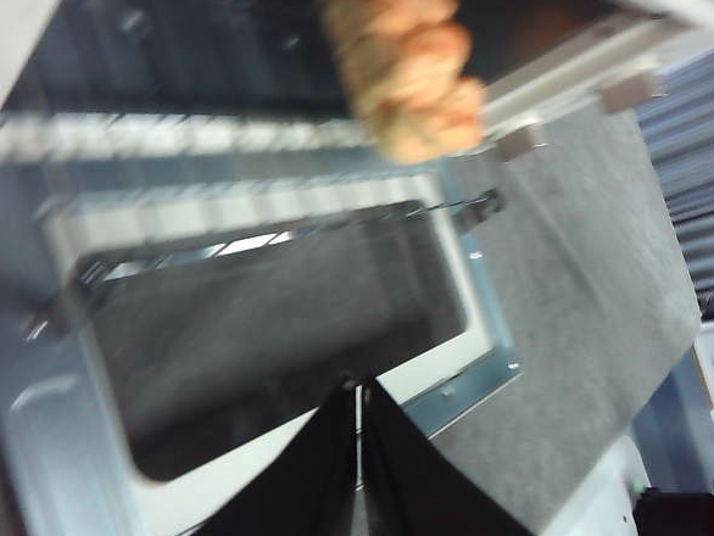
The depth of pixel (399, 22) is 0.242 metres.
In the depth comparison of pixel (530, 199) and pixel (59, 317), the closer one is pixel (59, 317).
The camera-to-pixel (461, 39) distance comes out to 0.254 metres.
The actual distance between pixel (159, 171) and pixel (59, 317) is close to 0.073 metres.
